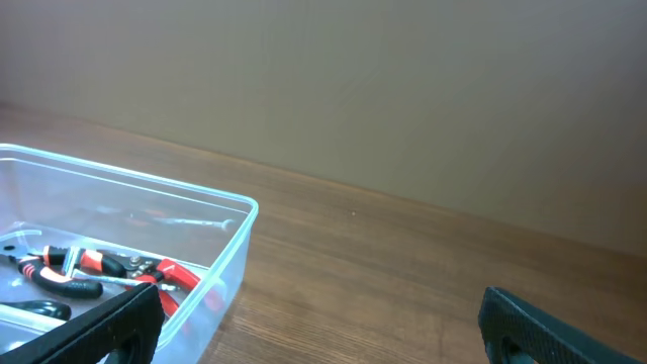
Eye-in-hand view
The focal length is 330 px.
> what's the forward distance to the container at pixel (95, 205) from the fingertips along the gripper's pointing direction
In millimeters, please.
255 millimeters
